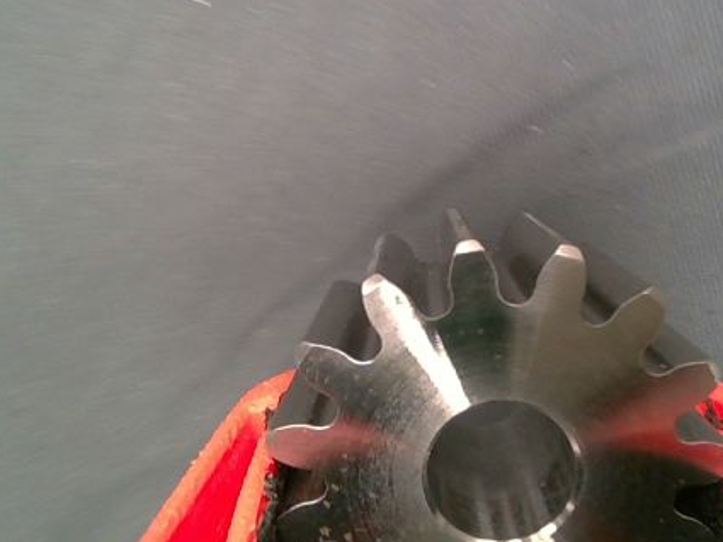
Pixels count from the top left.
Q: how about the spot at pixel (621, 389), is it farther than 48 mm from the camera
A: yes
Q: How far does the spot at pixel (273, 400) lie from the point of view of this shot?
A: 83 mm
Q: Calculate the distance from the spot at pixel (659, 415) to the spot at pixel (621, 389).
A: 5 mm
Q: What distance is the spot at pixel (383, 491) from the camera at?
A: 71 mm
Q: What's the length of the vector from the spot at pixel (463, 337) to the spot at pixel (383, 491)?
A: 19 mm
